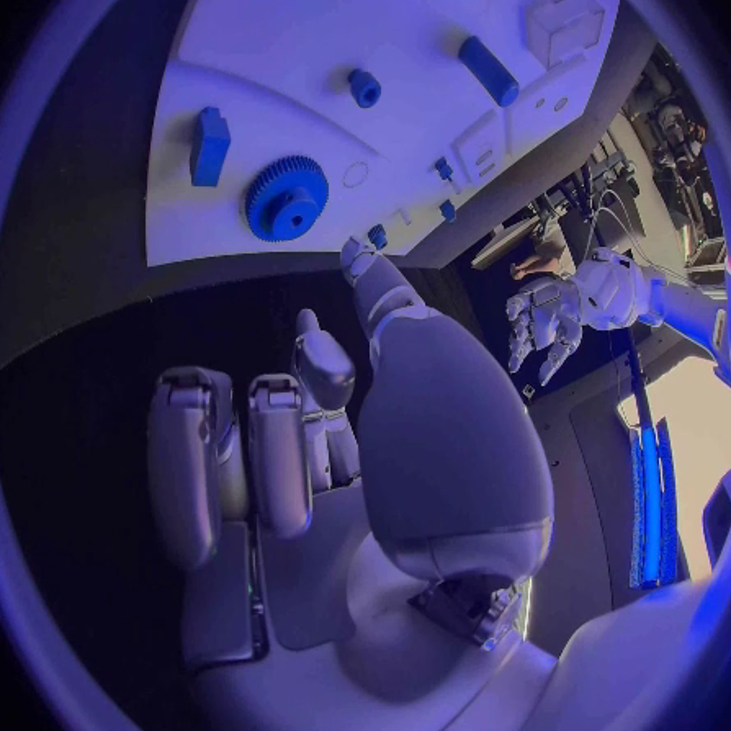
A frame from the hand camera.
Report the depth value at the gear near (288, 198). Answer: 119 millimetres
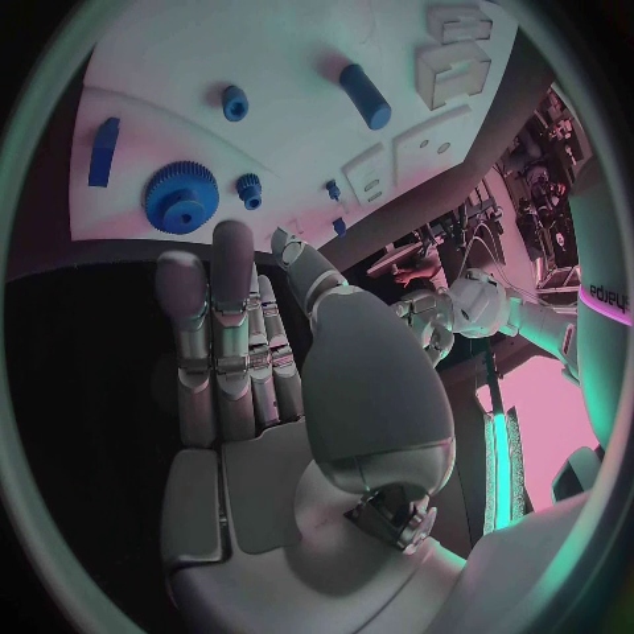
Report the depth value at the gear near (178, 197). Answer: 94 millimetres
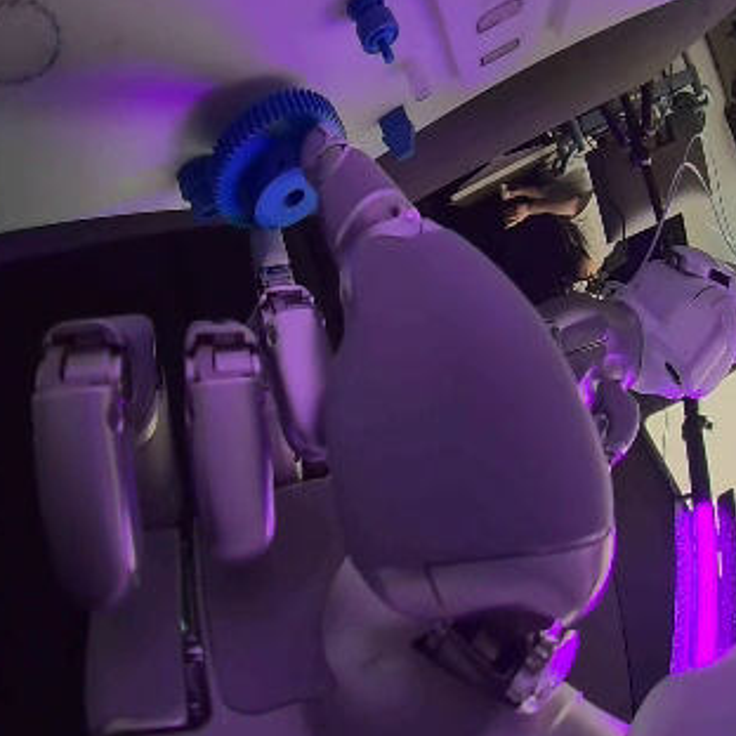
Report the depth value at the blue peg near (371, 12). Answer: 73 millimetres
